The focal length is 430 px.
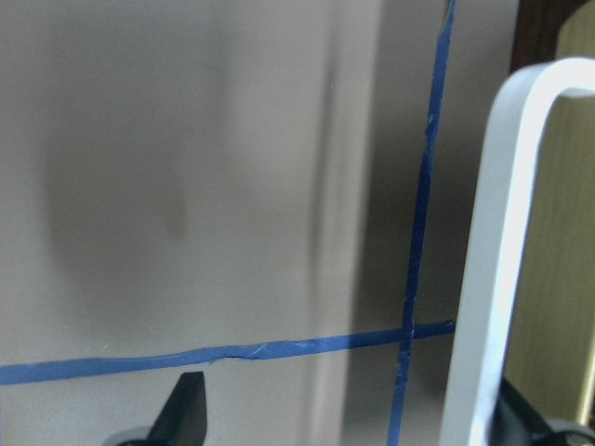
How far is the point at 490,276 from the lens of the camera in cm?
13.1

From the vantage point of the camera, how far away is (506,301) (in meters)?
0.129

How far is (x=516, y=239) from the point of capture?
0.128m

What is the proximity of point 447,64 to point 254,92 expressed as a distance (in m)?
0.133

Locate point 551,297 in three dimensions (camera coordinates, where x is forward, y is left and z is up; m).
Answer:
(0.164, -0.096, -0.028)

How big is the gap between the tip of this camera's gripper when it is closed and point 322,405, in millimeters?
139

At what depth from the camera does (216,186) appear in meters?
0.230

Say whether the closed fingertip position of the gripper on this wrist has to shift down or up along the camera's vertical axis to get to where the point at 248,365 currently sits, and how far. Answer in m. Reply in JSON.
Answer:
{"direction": "down", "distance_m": 0.027}

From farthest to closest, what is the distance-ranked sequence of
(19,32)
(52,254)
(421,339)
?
(421,339)
(52,254)
(19,32)

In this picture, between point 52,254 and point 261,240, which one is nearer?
point 52,254

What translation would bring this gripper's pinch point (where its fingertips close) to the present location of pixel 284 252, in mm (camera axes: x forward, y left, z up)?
(93, 21, 41)

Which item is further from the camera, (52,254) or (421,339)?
(421,339)

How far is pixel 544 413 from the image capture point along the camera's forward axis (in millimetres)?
166

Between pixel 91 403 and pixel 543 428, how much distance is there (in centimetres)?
20.9

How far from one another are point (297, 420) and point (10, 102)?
23.7 cm

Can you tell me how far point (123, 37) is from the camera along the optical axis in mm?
200

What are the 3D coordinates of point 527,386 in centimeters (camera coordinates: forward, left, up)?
(17.2, -9.1, -6.5)

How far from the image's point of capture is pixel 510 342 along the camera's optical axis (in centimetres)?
17.8

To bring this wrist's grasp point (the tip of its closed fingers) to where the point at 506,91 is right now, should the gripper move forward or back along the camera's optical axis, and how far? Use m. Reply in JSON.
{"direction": "back", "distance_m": 0.026}

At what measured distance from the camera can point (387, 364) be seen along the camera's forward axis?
301mm

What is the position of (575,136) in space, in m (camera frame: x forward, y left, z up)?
(0.158, -0.102, 0.033)

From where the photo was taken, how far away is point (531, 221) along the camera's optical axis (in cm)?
17.1

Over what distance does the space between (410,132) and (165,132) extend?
0.493 feet

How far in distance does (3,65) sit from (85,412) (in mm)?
171

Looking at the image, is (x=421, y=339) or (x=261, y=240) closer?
(x=261, y=240)

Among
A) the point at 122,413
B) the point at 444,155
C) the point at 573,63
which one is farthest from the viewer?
the point at 444,155

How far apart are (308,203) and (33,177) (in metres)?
0.139
